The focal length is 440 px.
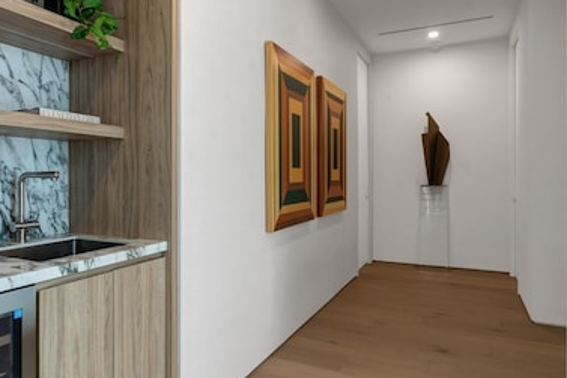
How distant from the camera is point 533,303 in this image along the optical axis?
3.77 meters

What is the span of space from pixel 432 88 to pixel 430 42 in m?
0.56

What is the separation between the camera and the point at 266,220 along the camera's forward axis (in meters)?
2.69

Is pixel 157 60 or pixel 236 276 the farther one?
pixel 236 276

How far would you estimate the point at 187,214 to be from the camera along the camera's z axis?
1.86 meters

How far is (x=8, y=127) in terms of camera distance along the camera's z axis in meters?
1.37

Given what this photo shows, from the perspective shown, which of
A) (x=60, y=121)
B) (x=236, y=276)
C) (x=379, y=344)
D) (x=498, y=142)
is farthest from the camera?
(x=498, y=142)

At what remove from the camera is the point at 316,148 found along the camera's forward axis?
11.5 feet

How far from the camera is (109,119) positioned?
6.10ft

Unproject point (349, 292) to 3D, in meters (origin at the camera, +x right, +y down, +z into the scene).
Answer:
(0.60, 0.99, 4.45)

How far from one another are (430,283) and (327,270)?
1503mm

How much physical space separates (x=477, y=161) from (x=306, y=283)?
10.4 ft

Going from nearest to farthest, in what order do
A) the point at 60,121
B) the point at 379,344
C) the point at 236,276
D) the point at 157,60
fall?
the point at 60,121 < the point at 157,60 < the point at 236,276 < the point at 379,344

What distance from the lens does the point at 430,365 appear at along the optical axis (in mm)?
2847

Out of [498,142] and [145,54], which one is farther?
[498,142]

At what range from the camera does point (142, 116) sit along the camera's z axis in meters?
1.81

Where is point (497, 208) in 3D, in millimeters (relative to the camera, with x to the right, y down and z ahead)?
(2387, 216, 5587)

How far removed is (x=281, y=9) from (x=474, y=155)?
358cm

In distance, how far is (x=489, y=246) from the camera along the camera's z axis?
5616 mm

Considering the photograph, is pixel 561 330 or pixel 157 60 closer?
pixel 157 60

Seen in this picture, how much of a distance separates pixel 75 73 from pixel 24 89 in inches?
11.3

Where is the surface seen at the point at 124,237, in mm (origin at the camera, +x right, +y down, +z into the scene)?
(-693, 208, 1839)

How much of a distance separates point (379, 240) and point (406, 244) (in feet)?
1.07
